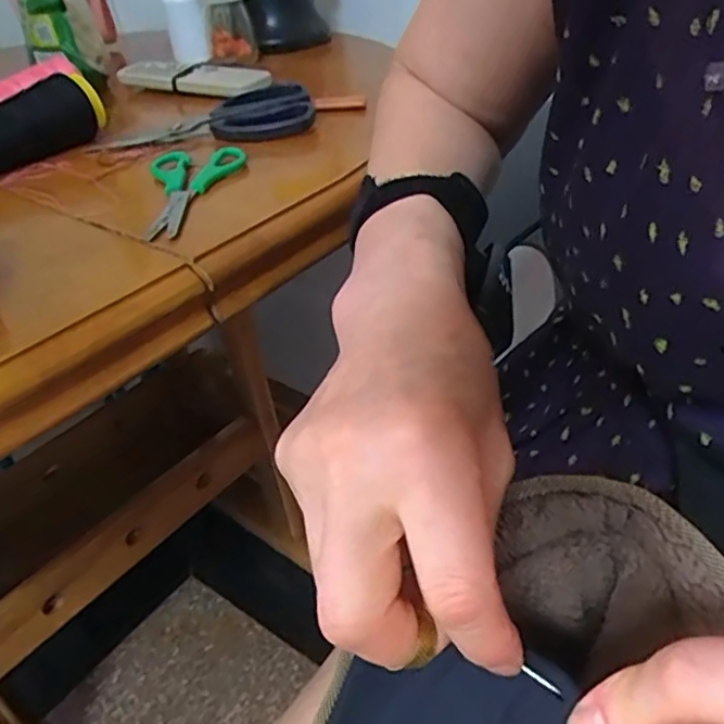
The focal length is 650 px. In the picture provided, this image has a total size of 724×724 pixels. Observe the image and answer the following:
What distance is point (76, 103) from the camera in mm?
532

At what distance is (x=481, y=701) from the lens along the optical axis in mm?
211

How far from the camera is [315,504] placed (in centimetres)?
20.5

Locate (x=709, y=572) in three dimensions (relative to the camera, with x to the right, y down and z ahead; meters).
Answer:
(0.120, 0.073, 0.222)

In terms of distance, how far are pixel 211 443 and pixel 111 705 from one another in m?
0.406

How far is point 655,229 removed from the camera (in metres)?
0.216

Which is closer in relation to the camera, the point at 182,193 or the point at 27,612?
the point at 182,193

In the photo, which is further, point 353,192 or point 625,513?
point 353,192

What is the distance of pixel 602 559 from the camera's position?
278 mm

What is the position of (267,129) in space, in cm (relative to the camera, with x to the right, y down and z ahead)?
(-7.0, -17.3, 48.5)

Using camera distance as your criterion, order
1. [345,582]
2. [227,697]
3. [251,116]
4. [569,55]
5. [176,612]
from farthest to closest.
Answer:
[176,612]
[227,697]
[251,116]
[569,55]
[345,582]

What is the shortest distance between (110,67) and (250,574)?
2.757 feet

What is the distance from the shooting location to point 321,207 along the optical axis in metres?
0.411

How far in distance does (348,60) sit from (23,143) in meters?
0.442

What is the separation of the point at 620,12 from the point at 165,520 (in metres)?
0.768

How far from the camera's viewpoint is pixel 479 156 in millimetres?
362

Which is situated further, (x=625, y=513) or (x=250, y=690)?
(x=250, y=690)

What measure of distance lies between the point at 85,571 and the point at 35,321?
54.3 cm

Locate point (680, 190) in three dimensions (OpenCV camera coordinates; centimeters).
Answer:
(10.2, -5.5, 20.6)

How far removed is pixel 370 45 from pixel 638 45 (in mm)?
654

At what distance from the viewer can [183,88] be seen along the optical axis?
59.9 centimetres

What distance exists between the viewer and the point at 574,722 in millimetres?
188

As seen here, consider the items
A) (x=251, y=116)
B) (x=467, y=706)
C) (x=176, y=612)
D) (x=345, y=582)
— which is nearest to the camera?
(x=345, y=582)
